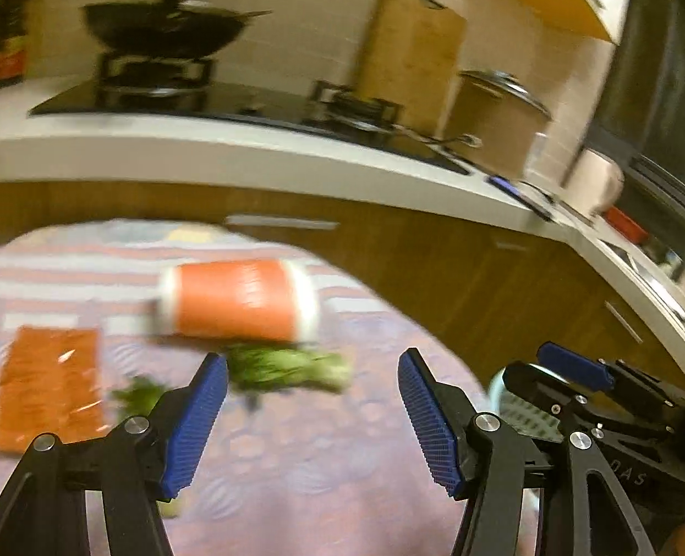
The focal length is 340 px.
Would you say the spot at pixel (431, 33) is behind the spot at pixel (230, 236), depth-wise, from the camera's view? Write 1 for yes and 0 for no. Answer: 1
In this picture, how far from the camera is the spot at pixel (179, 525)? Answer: 136mm
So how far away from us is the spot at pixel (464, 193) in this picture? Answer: 489mm
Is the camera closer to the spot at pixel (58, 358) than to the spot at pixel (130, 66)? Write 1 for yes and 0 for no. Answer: 1
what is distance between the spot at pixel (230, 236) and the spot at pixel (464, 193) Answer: 349mm
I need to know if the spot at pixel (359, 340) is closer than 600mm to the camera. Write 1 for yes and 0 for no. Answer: 1
